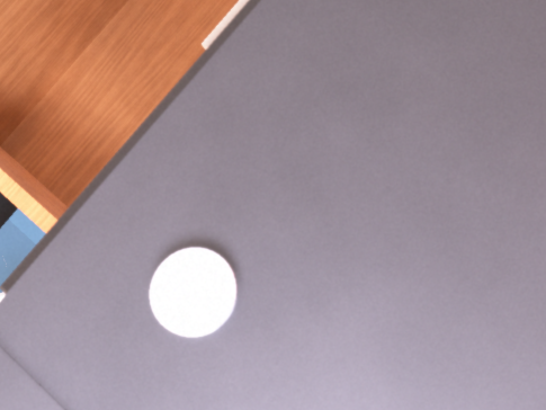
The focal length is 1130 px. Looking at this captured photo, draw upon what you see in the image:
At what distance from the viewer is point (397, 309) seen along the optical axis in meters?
0.282

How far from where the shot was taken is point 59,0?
61.6 cm

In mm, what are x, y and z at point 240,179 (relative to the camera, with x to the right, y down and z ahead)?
(-9, -7, 299)

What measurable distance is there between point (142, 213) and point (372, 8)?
8.3cm

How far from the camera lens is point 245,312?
290 millimetres

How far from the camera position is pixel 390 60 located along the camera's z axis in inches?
11.76

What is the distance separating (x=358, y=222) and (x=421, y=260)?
0.062ft

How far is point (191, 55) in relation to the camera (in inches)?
25.59

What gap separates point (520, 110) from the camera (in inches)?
11.32

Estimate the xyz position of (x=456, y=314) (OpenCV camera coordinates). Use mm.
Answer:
(45, 27, 278)

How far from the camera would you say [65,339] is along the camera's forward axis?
0.980 ft

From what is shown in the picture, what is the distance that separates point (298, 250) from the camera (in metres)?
0.291
